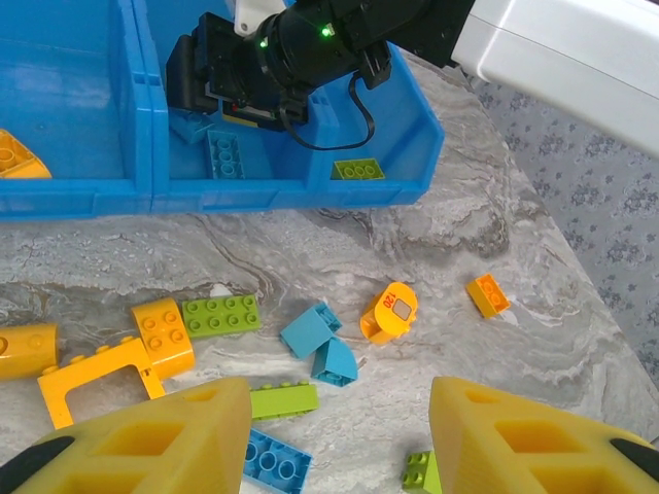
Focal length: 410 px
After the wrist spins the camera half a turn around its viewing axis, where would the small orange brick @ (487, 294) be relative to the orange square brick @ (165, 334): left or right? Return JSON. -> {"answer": "left"}
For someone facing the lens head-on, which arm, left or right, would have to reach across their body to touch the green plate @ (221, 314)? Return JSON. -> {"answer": "left"}
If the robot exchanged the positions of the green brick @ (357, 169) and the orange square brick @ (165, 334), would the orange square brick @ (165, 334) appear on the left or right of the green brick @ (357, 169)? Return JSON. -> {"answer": "right"}
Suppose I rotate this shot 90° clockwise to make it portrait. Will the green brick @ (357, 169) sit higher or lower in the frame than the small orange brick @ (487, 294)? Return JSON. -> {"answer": "higher"}
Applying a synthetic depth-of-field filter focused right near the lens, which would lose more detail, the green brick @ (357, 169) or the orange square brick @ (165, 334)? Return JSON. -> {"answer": "the green brick"}
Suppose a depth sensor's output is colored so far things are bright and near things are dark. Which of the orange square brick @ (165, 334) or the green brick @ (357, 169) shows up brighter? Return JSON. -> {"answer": "the green brick"}
